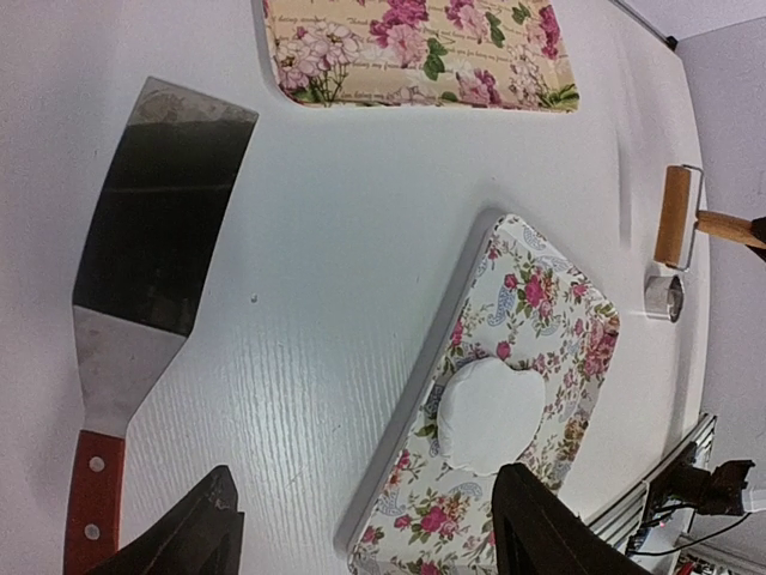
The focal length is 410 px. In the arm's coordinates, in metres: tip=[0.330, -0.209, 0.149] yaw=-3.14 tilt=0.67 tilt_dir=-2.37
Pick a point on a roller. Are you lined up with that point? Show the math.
Roller: at (724, 227)
Spot straight below the gripper: (246, 371)
Gap right in the picture: about 0.377 m
Gap up in the picture: about 0.101 m
Picture right, in the arm's axes = (cos(yaw), sin(yaw)) = (cos(-3.14), sin(-3.14)) = (-1.000, -0.002)
Picture up, in the arm's axes = (-sin(yaw), cos(yaw)) = (0.002, -1.000)
Move = gap right * picture right + gap up * picture up = 0.377 * (-1.000, -0.002) + 0.101 * (0.002, -1.000) = (-0.377, -0.102) m
Goal = tip + move = (0.330, -0.209) + (-0.377, -0.102) = (-0.047, -0.311) m
Distance to move = sqrt((-0.377)^2 + (-0.102)^2) = 0.391 m
Lined up (within 0.02 m)? 0.391 >= 0.02, so no
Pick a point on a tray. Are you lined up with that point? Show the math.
Tray: at (360, 53)
Spot straight below the gripper: (246, 371)
Gap right in the picture: about 0.067 m
Gap up in the picture: about 0.205 m
Picture right, in the arm's axes = (cos(yaw), sin(yaw)) = (cos(-3.14), sin(-3.14)) = (-1.000, -0.002)
Picture up, in the arm's axes = (-sin(yaw), cos(yaw)) = (0.002, -1.000)
Move = gap right * picture right + gap up * picture up = 0.067 * (-1.000, -0.002) + 0.205 * (0.002, -1.000) = (-0.067, -0.205) m
Goal = tip + move = (0.330, -0.209) + (-0.067, -0.205) = (0.263, -0.414) m
Distance to move = sqrt((-0.067)^2 + (-0.205)^2) = 0.216 m
Lined up (within 0.02 m)? 0.216 >= 0.02, so no
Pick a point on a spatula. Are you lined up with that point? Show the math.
Spatula: at (163, 200)
Spot straight below the gripper: (246, 371)
Gap right in the picture: about -0.048 m
Gap up in the picture: about 0.095 m
Picture right, in the arm's axes = (cos(yaw), sin(yaw)) = (cos(-3.14), sin(-3.14)) = (-1.000, -0.002)
Picture up, in the arm's axes = (-sin(yaw), cos(yaw)) = (0.002, -1.000)
Move = gap right * picture right + gap up * picture up = -0.048 * (-1.000, -0.002) + 0.095 * (0.002, -1.000) = (0.048, -0.095) m
Goal = tip + move = (0.330, -0.209) + (0.048, -0.095) = (0.378, -0.304) m
Distance to move = sqrt(0.048^2 + (-0.095)^2) = 0.106 m
Lined up (within 0.02 m)? 0.106 >= 0.02, so no
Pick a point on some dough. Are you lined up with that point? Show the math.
Dough: at (493, 404)
Spot straight below the gripper: (246, 371)
Gap right in the picture: about 0.176 m
Gap up in the picture: about -0.042 m
Picture right, in the arm's axes = (cos(yaw), sin(yaw)) = (cos(-3.14), sin(-3.14)) = (-1.000, -0.002)
Picture up, in the arm's axes = (-sin(yaw), cos(yaw)) = (0.002, -1.000)
Move = gap right * picture right + gap up * picture up = 0.176 * (-1.000, -0.002) + (-0.042) * (0.002, -1.000) = (-0.176, 0.042) m
Goal = tip + move = (0.330, -0.209) + (-0.176, 0.042) = (0.154, -0.167) m
Distance to move = sqrt((-0.176)^2 + 0.042^2) = 0.181 m
Lined up (within 0.02 m)? 0.181 >= 0.02, so no
